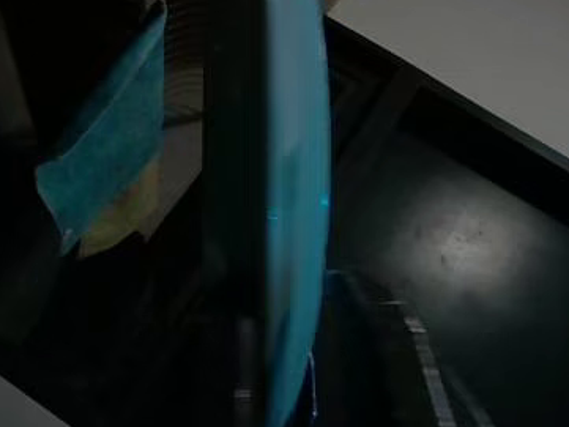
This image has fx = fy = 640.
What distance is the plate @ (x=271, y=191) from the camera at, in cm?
I'd estimate 9.1 cm.

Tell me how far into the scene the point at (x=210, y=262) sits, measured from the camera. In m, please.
Around 0.099 m.

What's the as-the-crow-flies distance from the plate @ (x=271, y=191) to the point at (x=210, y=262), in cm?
1.6 cm

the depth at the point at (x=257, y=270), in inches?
The camera is 3.5 in from the point at (x=257, y=270).

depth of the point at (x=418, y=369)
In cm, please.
It's roughly 8.3 cm from the lens.

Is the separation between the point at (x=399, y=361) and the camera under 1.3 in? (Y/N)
N

